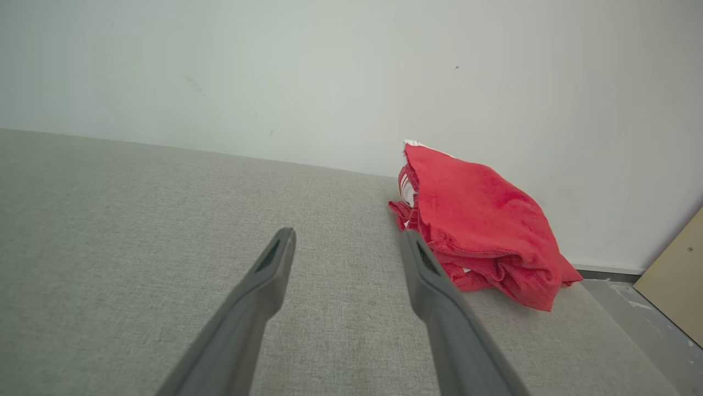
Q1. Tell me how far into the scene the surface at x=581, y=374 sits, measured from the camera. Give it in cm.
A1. Approx. 20.9 centimetres.

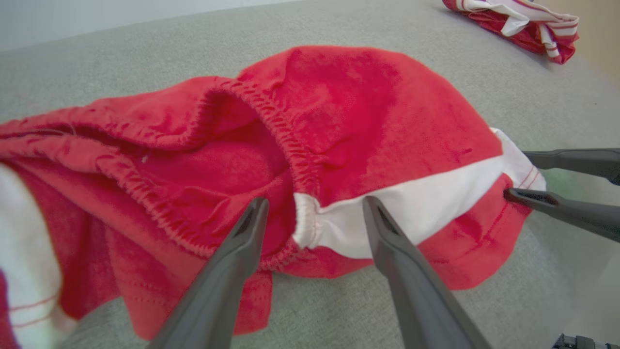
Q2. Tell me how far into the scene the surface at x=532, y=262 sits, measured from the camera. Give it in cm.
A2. Approx. 14.8 centimetres.

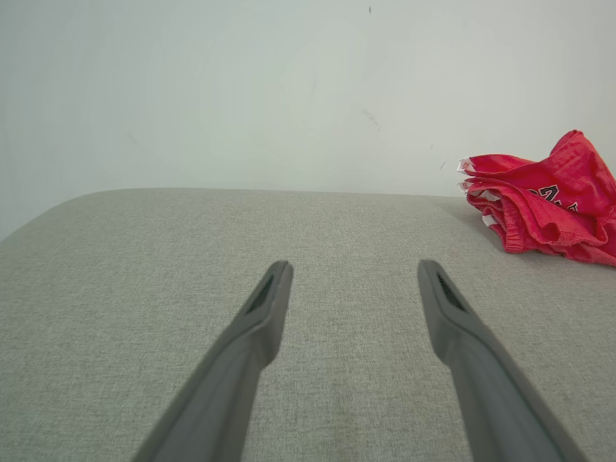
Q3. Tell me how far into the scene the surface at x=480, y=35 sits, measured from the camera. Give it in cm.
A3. Approx. 53.2 centimetres.

